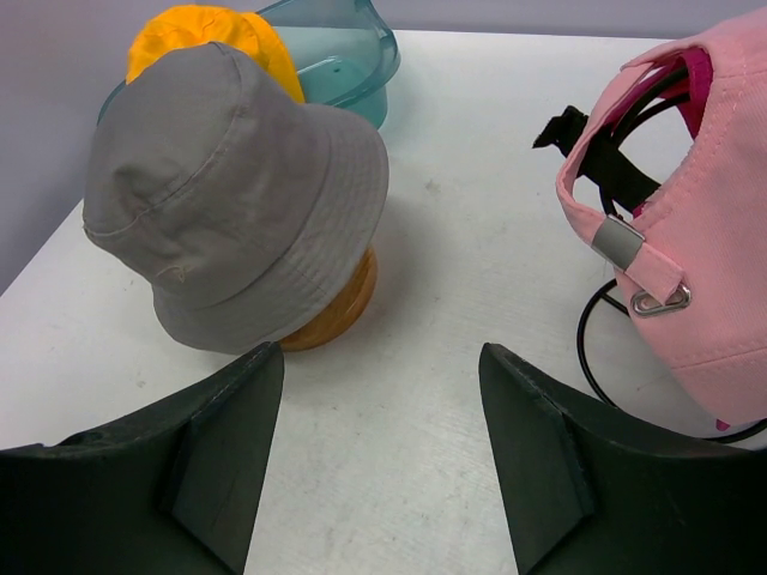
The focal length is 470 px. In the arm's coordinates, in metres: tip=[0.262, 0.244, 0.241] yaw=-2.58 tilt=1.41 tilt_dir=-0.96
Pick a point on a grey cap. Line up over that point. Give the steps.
Grey cap: at (237, 194)
Where the gripper would land: (468, 471)
Error right in the image ≈ -0.105 m
Error up in the image ≈ 0.136 m
Image right, in the arm's axes = (cos(yaw), sin(yaw)) = (cos(-2.58), sin(-2.58)) = (-0.846, -0.533)
Image up, in the arm's axes = (-sin(yaw), cos(yaw)) = (0.533, -0.846)
Move = error right * image right + error up * image up = -0.105 * (-0.846, -0.533) + 0.136 * (0.533, -0.846) = (0.161, -0.059) m
Goal = tip + move = (0.262, 0.244) + (0.161, -0.059) = (0.423, 0.185) m
Distance to move = sqrt(0.161^2 + (-0.059)^2) = 0.171 m
Lined up before moving (within 0.02 m)? 0.171 >= 0.02, so no
